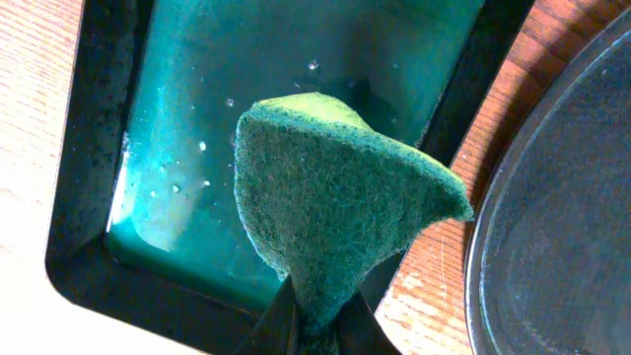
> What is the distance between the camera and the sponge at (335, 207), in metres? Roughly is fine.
Depth: 0.07 metres.
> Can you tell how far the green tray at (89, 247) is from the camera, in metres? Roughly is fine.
Roughly 0.21 metres.
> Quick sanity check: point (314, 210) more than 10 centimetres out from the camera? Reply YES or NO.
NO.
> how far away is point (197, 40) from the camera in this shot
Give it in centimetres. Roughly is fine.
The depth is 18 centimetres.
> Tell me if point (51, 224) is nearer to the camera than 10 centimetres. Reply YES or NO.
NO.
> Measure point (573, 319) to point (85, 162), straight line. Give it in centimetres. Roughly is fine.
About 31 centimetres, straight-line.
